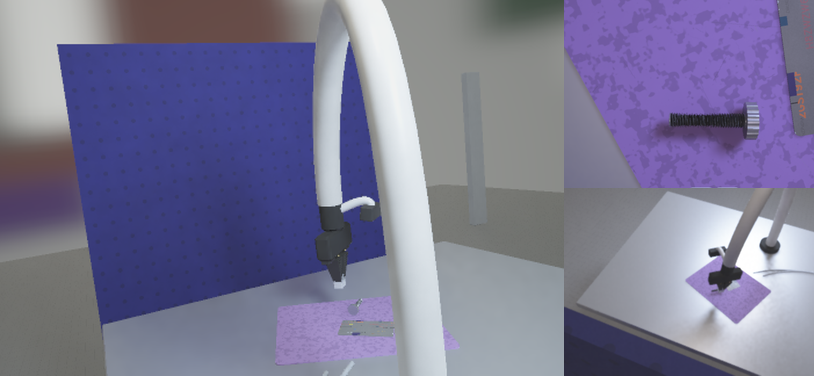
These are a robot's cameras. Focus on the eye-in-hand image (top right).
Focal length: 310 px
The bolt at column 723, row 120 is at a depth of 0.152 metres.
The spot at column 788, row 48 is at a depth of 0.158 metres.
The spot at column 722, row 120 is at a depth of 0.154 metres.
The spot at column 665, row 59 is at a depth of 0.162 metres.
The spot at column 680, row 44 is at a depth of 0.161 metres.
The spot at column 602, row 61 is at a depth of 0.163 metres.
